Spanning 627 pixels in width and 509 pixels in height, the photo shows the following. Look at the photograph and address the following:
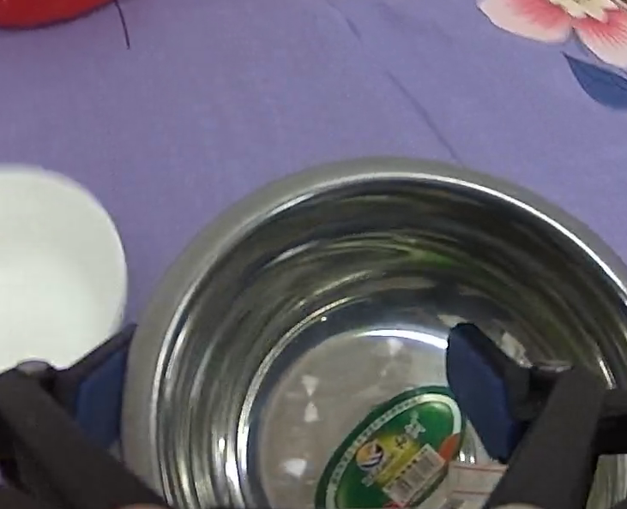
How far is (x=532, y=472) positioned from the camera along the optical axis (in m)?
0.072

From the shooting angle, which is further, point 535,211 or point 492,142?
point 492,142

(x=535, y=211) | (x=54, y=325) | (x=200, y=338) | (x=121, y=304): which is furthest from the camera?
(x=54, y=325)

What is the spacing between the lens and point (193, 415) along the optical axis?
134mm

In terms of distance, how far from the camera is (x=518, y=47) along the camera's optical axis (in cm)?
37.7

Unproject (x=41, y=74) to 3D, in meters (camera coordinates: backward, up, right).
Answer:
(-0.347, 0.104, -0.164)

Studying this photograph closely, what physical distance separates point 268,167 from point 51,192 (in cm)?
11.4

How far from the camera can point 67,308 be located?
235 mm

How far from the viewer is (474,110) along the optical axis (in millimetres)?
337

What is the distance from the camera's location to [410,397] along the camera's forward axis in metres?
0.163

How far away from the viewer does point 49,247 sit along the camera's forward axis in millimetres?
233

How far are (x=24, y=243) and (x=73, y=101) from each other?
0.424ft

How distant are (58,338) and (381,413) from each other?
0.135 meters

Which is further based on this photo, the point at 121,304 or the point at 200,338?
the point at 121,304

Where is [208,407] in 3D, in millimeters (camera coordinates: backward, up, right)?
(-140, -35, -23)

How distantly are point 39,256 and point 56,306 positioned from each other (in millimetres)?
20

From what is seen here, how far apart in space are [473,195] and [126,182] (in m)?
0.188

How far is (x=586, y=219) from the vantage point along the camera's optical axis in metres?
0.291

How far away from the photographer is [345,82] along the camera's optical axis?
13.72 inches

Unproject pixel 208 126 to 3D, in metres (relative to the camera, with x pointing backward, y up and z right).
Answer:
(-0.323, 0.066, -0.054)

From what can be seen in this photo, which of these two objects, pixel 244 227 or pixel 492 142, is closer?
pixel 244 227

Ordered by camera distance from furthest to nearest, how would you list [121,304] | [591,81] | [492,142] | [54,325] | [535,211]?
[591,81]
[492,142]
[54,325]
[121,304]
[535,211]

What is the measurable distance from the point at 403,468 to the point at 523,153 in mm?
211
